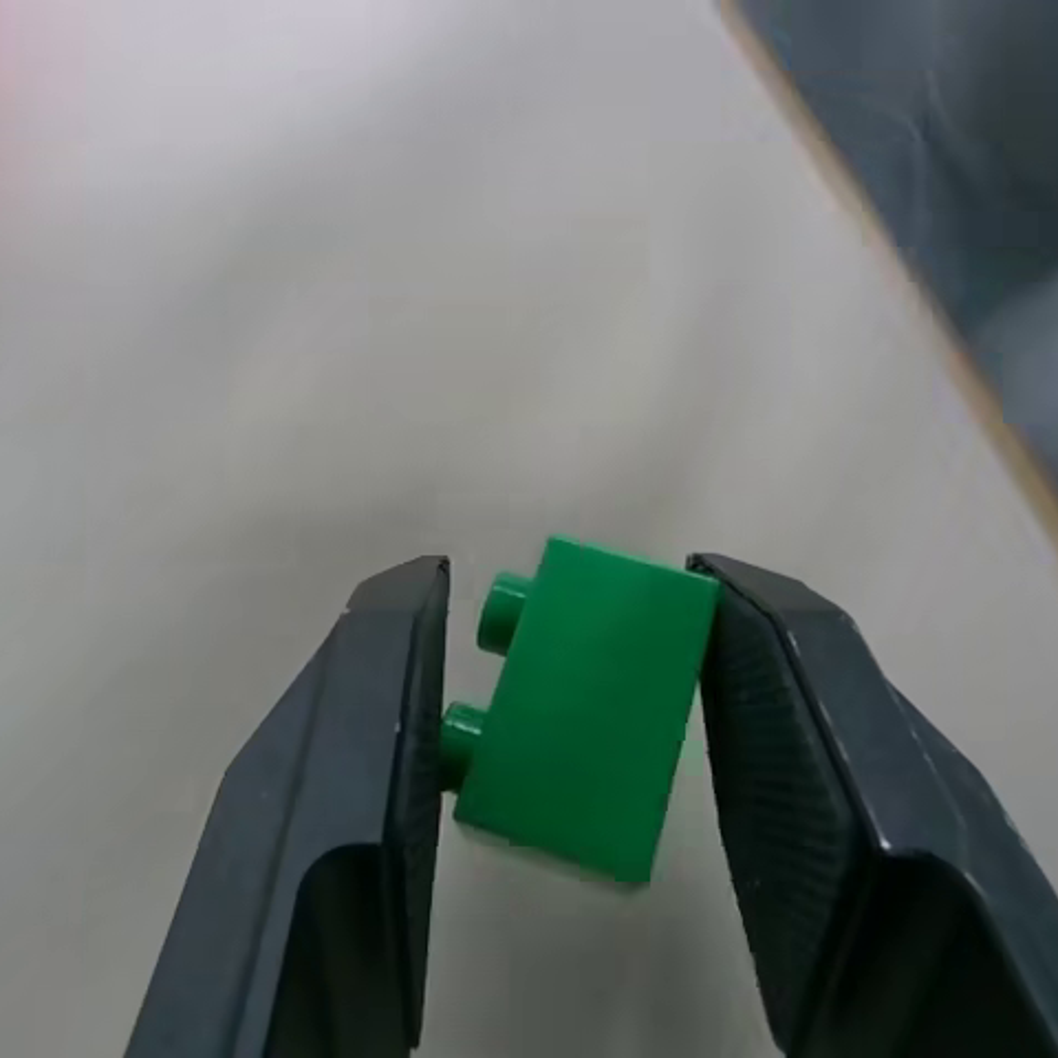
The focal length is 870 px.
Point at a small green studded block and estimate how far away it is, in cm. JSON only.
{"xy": [565, 770], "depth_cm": 8.0}
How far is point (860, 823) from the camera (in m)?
0.059
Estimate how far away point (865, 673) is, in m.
0.070
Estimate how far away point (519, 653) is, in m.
0.086
